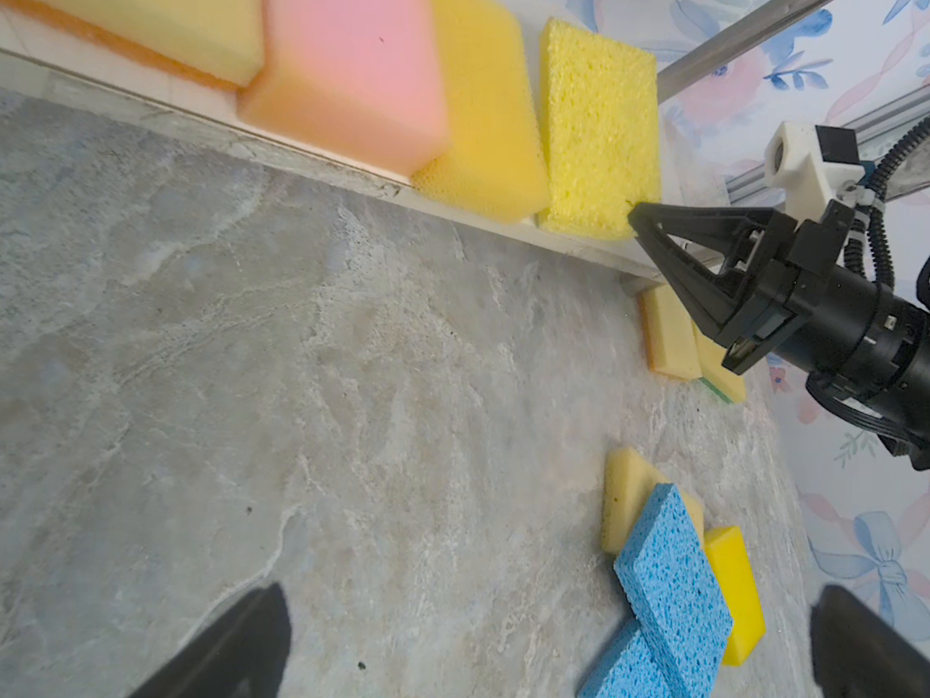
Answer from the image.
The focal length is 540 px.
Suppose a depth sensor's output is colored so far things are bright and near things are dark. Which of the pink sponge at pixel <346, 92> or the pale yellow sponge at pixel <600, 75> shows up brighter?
the pale yellow sponge

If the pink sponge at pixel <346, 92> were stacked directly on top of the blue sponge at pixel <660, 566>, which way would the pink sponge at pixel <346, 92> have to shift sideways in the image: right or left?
right

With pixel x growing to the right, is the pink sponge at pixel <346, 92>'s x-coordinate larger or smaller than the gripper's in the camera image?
smaller

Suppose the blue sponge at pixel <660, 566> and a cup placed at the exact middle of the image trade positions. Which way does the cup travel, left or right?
right

